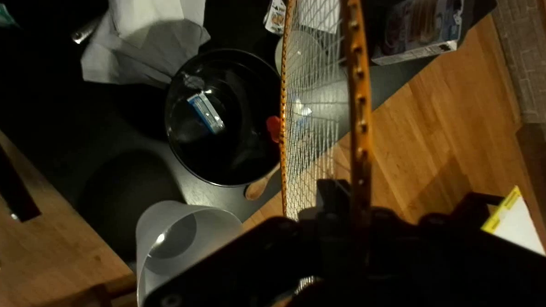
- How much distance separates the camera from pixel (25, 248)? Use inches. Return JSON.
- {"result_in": 54.9}
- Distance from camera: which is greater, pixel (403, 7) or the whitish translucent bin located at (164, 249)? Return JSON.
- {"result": "pixel (403, 7)"}
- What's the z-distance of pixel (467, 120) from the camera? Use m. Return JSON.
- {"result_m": 2.588}
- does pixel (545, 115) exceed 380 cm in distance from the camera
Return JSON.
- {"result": false}
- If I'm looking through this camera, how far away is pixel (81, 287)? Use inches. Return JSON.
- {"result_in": 58.6}
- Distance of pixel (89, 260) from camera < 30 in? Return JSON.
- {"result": false}
